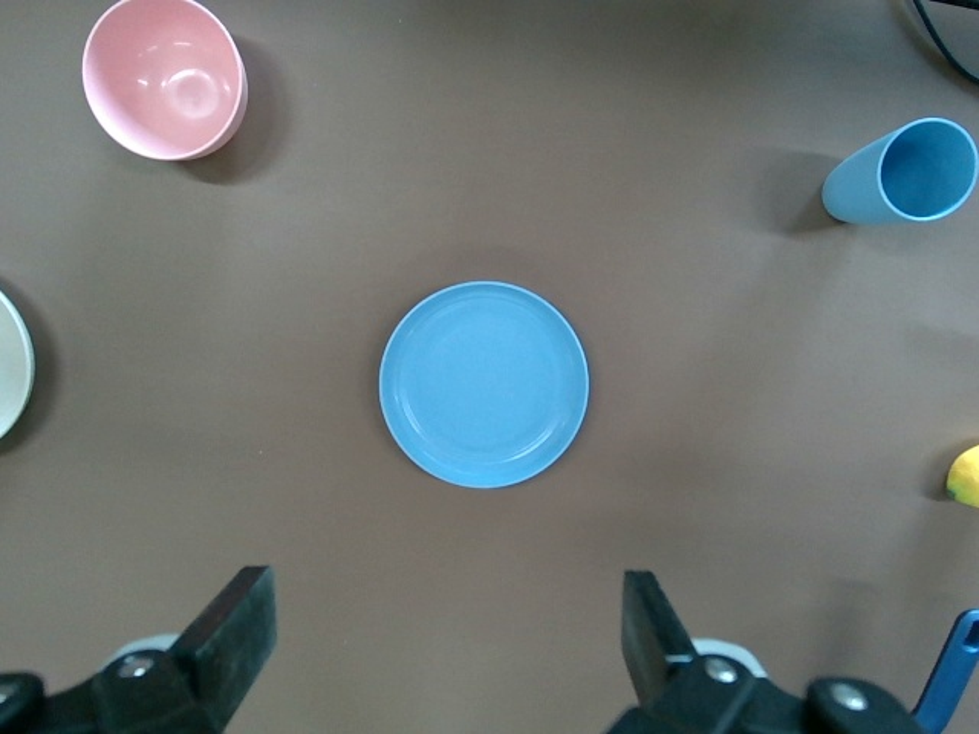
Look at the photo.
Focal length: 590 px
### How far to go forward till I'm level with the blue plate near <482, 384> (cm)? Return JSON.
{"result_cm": 42.0}

